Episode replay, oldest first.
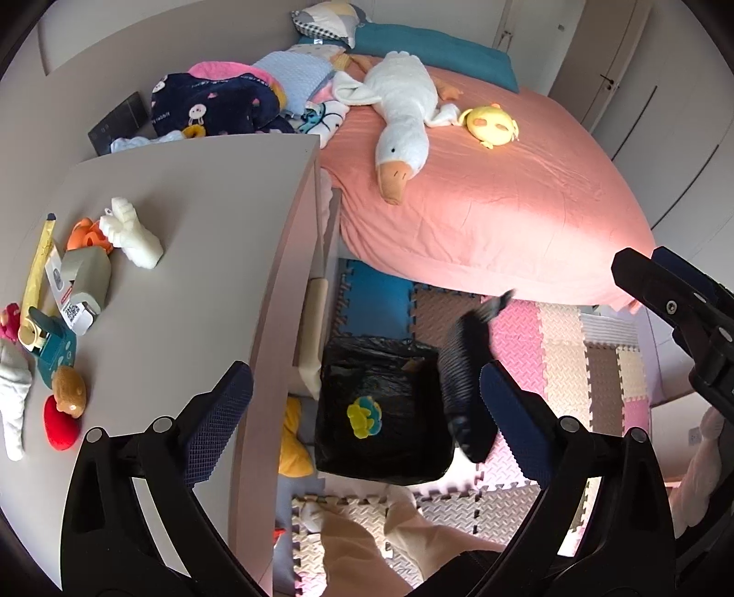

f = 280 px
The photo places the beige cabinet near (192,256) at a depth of 8.1 inches.
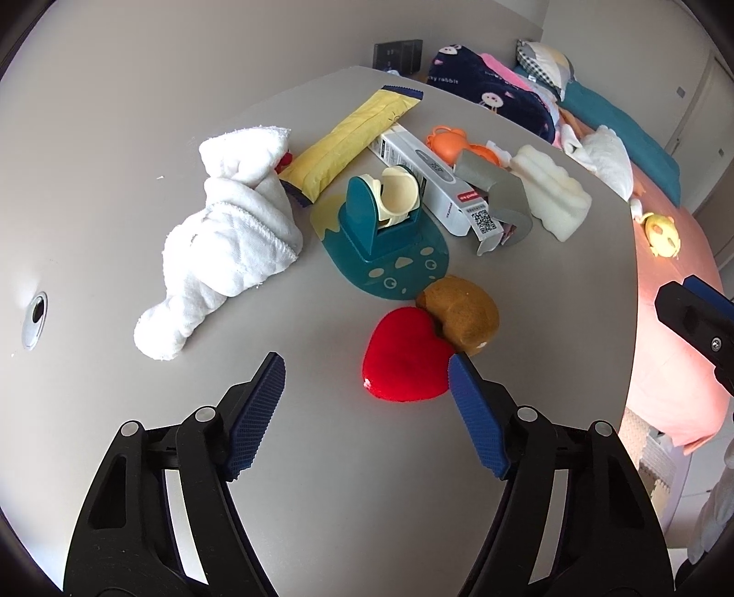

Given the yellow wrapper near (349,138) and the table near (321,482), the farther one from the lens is the yellow wrapper.
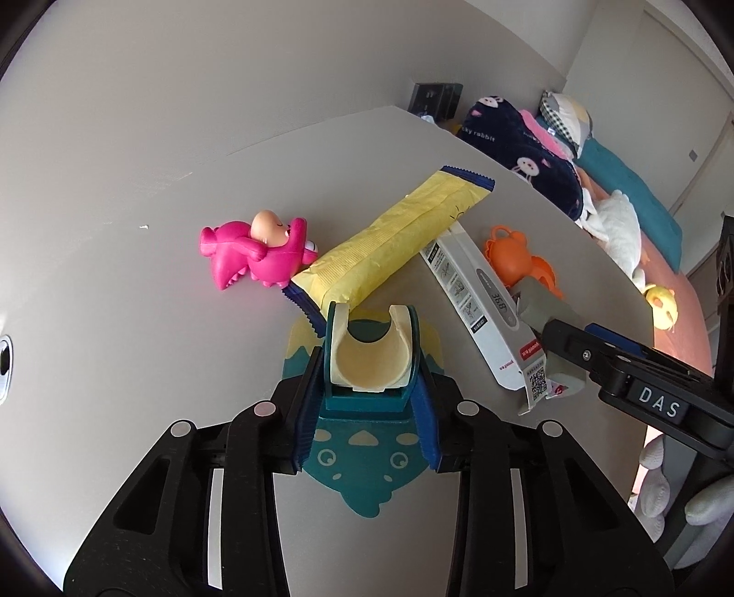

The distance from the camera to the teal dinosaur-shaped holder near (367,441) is 4.3 inches.
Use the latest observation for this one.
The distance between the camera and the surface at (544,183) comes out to 16.5 inches.
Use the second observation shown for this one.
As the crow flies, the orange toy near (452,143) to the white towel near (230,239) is 7.6 inches.
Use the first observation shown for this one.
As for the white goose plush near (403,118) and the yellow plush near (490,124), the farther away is the yellow plush.
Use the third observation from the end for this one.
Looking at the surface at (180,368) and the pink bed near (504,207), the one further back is the pink bed near (504,207).
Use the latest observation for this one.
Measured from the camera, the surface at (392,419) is 4.4 inches away.
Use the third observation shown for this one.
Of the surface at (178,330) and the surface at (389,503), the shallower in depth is the surface at (389,503).
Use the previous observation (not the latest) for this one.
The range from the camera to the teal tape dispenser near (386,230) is 6.7 inches.
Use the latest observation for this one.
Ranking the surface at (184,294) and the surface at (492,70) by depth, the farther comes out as the surface at (492,70).
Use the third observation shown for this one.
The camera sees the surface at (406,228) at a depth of 6.4 inches.
